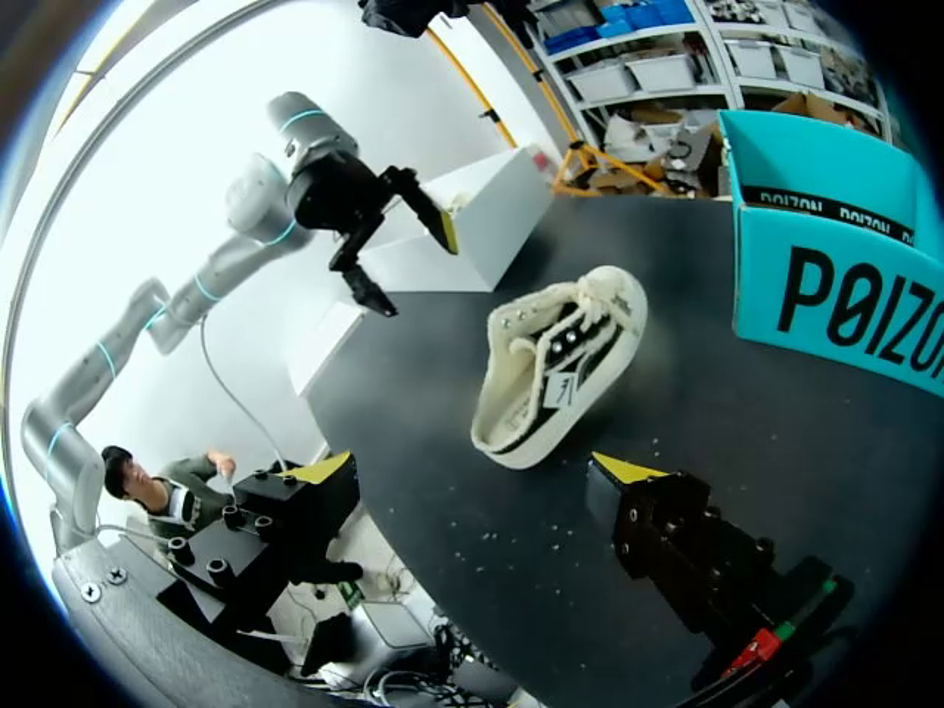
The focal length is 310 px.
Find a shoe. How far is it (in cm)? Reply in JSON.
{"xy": [565, 339], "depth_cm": 26.7}
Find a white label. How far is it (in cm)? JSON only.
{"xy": [562, 382], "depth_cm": 27.7}
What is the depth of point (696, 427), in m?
0.224
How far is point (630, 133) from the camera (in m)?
1.721
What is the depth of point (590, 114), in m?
1.839
